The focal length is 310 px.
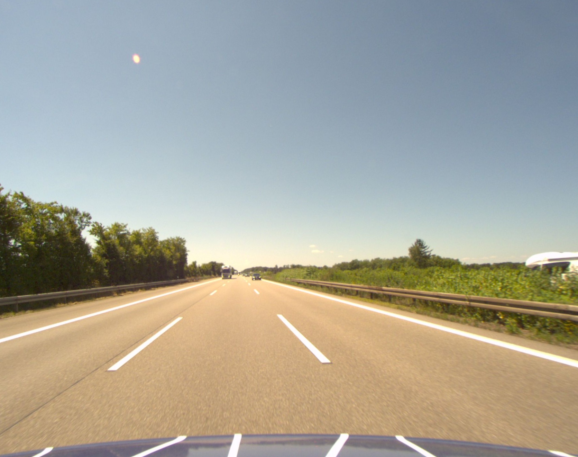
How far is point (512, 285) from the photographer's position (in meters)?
10.7

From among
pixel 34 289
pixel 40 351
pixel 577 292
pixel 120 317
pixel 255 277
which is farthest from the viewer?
pixel 255 277

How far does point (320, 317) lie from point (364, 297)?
25.3ft

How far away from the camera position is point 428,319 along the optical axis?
34.9ft

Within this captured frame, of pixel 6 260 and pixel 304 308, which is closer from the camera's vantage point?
pixel 304 308

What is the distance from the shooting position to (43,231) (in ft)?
59.3

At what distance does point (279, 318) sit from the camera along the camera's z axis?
35.8ft

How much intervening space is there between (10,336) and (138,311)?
18.4 feet

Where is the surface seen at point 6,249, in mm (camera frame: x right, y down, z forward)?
(-15692, 1004, 15154)

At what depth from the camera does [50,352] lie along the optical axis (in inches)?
233

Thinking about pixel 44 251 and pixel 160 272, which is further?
pixel 160 272

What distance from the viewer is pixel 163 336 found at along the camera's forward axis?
775 cm

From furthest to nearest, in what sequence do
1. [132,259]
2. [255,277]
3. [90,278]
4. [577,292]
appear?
[255,277]
[132,259]
[90,278]
[577,292]

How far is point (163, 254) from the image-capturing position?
1861 inches

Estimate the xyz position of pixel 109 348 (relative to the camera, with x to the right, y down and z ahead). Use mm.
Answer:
(-4147, 2720, 6355)

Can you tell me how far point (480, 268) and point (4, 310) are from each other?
55432 mm

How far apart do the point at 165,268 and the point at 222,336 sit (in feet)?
142

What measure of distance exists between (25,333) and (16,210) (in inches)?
438

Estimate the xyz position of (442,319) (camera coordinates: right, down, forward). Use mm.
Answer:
(4750, 2943, 10642)

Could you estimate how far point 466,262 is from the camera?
54.2 meters

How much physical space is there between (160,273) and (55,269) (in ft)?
92.8

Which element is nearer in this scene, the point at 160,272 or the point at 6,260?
the point at 6,260

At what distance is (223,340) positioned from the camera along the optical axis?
24.0 feet
